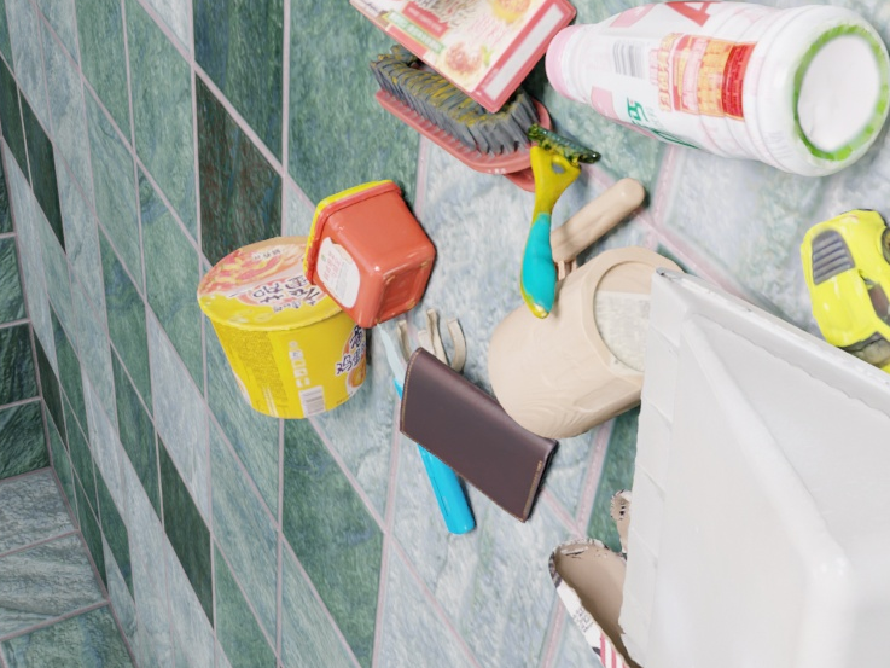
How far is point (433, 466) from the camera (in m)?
0.843
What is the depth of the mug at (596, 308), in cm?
61.5
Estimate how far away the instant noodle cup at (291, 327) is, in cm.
94.7
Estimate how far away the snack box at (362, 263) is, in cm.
84.0
